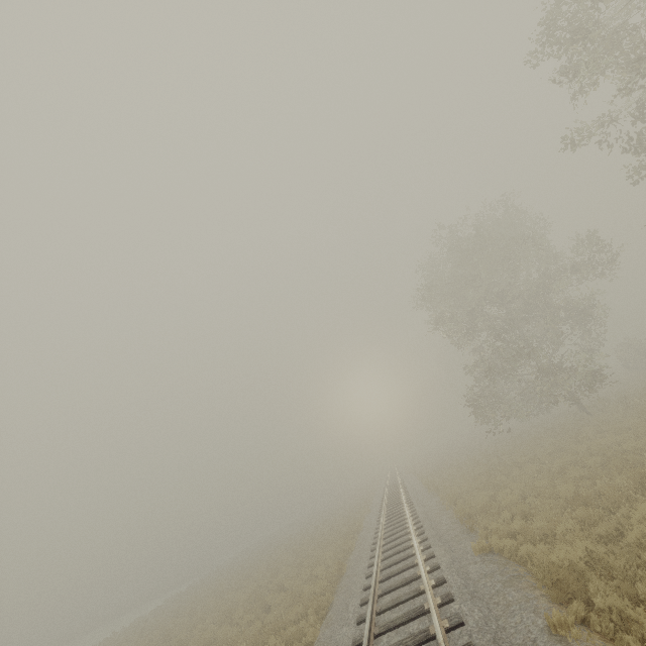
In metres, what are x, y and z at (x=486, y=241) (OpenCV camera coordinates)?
(12.16, -6.06, 24.09)

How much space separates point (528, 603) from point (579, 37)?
1682cm

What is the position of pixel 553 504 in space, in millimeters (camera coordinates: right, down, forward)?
(7726, 6070, 10820)

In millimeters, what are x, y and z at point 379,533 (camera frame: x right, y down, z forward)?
(2690, 10104, 15508)

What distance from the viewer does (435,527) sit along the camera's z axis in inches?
528

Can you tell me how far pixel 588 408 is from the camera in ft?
80.5

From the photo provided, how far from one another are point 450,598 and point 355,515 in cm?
2461

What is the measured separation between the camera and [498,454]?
24.8 metres

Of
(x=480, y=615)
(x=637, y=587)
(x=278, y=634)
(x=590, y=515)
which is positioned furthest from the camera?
(x=278, y=634)

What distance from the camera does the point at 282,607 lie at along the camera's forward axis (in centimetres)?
1356

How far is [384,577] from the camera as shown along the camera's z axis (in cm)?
1017

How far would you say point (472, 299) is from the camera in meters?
24.9

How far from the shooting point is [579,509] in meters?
9.23

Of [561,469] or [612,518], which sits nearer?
[612,518]

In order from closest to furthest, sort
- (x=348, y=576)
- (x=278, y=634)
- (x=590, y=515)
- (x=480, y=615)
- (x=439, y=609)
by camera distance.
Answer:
1. (x=480, y=615)
2. (x=439, y=609)
3. (x=590, y=515)
4. (x=278, y=634)
5. (x=348, y=576)

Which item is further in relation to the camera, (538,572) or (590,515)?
(590,515)

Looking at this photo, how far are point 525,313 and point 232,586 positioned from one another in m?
29.9

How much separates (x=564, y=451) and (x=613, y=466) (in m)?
5.87

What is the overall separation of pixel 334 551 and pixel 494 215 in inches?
1121

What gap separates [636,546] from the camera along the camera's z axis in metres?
6.50

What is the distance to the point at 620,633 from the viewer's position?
5047mm

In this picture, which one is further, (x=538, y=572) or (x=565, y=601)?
(x=538, y=572)
